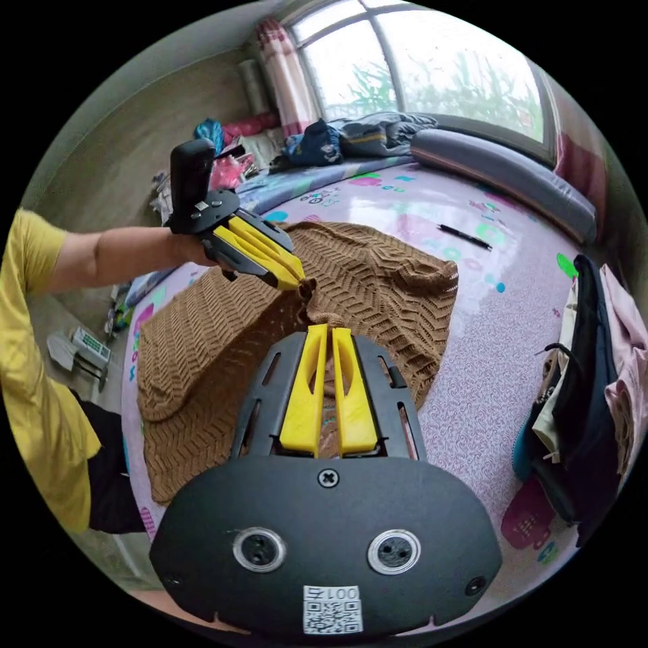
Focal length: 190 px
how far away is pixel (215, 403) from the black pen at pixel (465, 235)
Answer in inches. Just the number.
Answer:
23.3
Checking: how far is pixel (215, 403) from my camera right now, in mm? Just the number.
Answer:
248
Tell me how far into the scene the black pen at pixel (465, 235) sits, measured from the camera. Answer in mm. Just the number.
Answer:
330
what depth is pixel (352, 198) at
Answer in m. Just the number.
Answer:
0.526
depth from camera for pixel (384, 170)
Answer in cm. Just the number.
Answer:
67.0
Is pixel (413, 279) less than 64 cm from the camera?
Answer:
Yep
